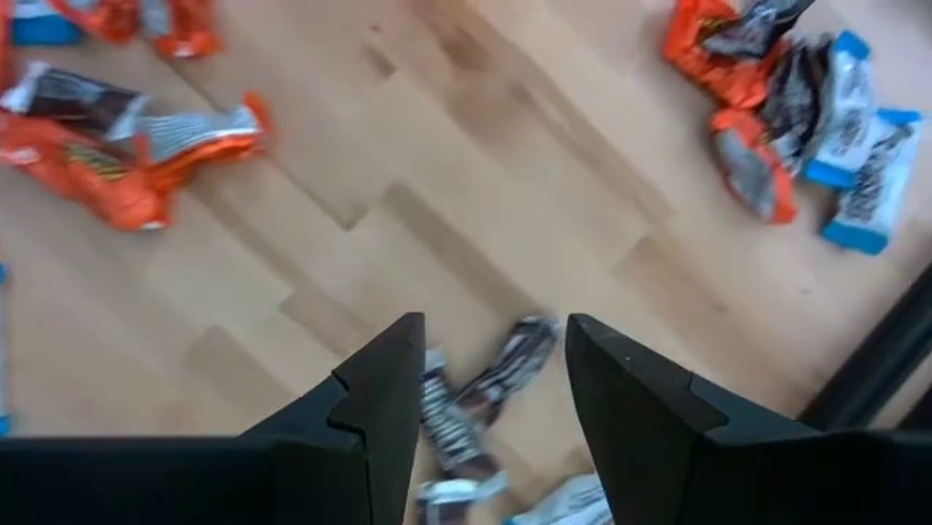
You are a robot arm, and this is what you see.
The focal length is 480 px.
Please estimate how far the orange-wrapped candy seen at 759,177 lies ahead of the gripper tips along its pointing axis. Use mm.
Ignoring sideways offset, the orange-wrapped candy seen at 759,177 is ahead of the fingertips along the gripper's axis by 173 mm.

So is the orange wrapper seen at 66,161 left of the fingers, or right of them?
Horizontally, the orange wrapper seen at 66,161 is offset from the gripper to the left.

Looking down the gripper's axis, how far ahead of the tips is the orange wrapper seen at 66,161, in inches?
Moving straight along its axis, the tool tip reaches the level of the orange wrapper seen at 66,161 after 5.8 in.

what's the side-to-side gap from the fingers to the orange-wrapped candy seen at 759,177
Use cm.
The left/right displacement of the orange-wrapped candy seen at 759,177 relative to the tool tip is 15.9 cm to the right.

